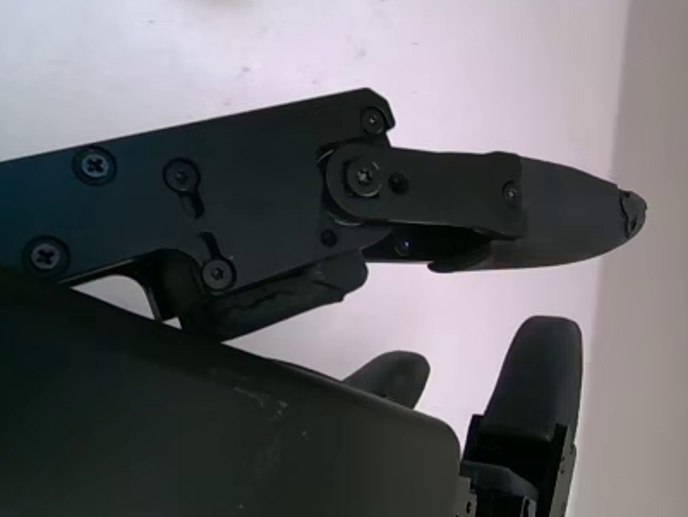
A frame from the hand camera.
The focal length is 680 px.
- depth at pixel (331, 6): 29.0 cm
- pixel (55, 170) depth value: 7.3 cm
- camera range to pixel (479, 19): 40.1 cm
